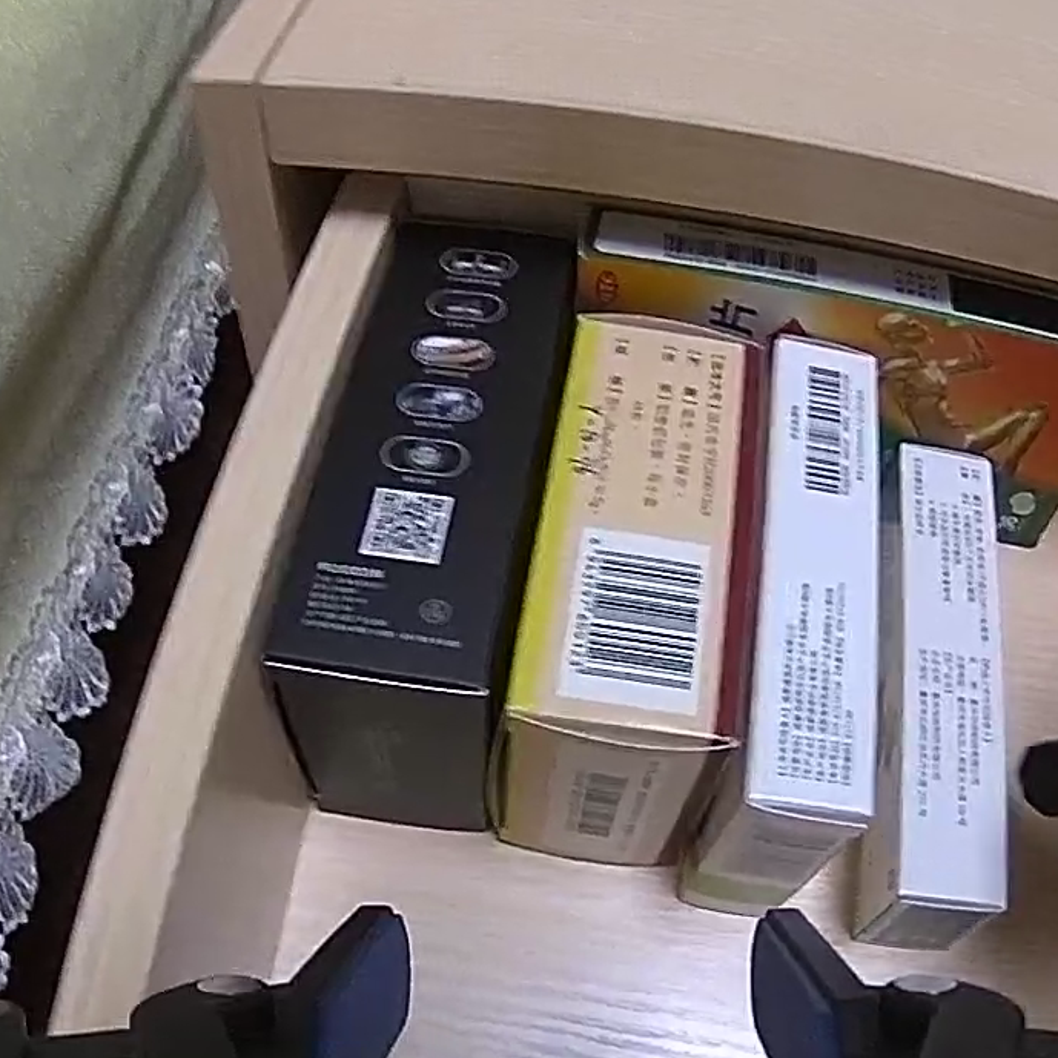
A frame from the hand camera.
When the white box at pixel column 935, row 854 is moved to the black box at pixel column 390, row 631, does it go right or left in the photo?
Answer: left
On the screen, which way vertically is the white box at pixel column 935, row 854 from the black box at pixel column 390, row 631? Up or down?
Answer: down
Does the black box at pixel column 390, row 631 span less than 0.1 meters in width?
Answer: Yes
